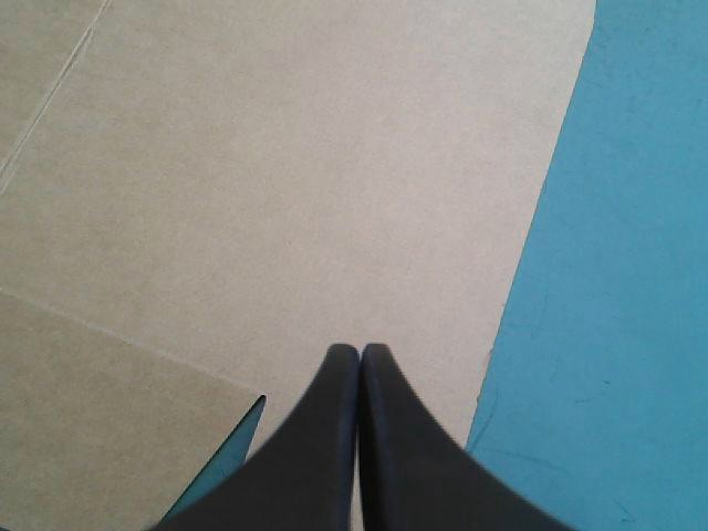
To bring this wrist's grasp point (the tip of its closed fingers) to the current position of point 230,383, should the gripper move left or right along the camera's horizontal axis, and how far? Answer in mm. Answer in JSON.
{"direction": "left", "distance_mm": 63}

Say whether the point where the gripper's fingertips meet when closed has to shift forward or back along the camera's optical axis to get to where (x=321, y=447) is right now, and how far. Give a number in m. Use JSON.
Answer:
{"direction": "back", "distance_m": 0.044}

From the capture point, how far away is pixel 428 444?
0.081m

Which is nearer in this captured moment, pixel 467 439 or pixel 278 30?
pixel 467 439

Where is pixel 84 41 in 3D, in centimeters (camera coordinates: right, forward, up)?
(-15.8, 32.5, 11.7)

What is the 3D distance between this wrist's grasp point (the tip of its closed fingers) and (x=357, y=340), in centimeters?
16.2

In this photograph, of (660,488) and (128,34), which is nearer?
(660,488)

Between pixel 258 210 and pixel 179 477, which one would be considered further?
pixel 258 210

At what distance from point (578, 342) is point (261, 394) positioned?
0.544 ft

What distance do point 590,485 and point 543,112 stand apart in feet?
0.665

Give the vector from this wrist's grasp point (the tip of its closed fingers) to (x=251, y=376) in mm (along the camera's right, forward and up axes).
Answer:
(-52, 154, -37)

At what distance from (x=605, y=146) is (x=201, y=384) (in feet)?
0.850

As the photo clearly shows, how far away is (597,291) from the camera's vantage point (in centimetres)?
29.6

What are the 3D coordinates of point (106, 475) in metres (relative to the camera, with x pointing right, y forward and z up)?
(-0.116, 0.261, -0.111)

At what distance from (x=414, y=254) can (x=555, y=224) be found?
0.268 feet

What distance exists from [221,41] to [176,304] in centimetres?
15.9

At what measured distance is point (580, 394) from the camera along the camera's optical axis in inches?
11.08

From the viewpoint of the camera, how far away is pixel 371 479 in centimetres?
8.7

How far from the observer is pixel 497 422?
276 mm

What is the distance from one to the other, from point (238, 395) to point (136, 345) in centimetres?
5.8

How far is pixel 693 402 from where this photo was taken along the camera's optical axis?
283mm

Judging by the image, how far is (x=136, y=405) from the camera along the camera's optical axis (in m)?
0.270

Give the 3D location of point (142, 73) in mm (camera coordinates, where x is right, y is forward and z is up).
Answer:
(-123, 320, 97)

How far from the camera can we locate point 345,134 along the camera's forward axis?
1.034 ft

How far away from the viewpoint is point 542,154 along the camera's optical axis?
0.317 meters
